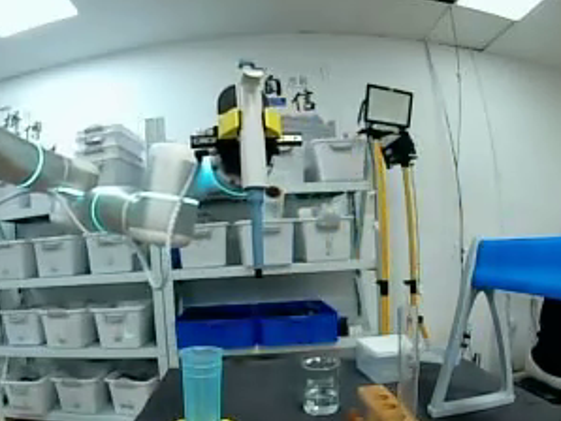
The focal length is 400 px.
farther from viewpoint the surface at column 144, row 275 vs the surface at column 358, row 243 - the surface at column 358, row 243
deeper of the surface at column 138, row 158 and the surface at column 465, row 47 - the surface at column 465, row 47
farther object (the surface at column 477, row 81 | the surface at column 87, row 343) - the surface at column 477, row 81
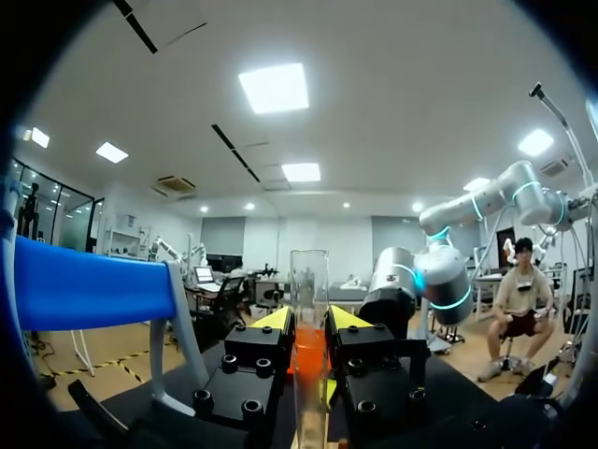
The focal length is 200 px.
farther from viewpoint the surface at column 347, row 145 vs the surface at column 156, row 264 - the surface at column 347, row 145
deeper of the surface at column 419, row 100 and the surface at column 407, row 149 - the surface at column 407, row 149
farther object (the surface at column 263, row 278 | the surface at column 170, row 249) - the surface at column 263, row 278
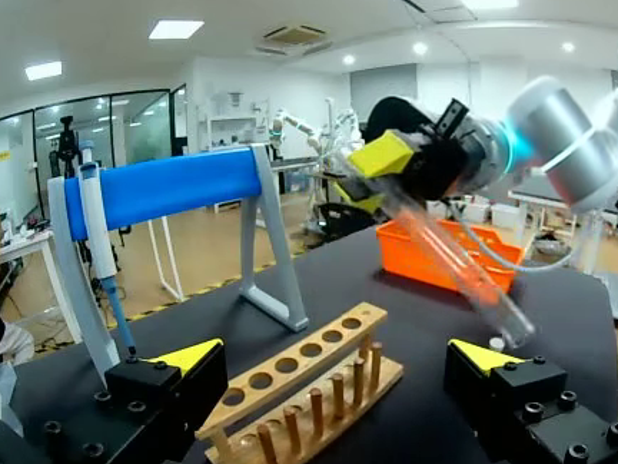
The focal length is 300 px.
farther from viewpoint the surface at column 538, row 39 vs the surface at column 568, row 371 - the surface at column 538, row 39
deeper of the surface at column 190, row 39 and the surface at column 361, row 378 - the surface at column 190, row 39
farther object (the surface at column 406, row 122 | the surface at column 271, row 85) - the surface at column 271, row 85
